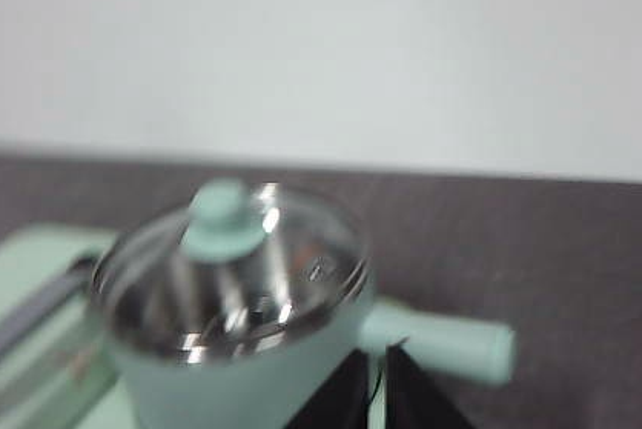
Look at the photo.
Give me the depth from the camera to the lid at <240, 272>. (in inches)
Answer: 16.1
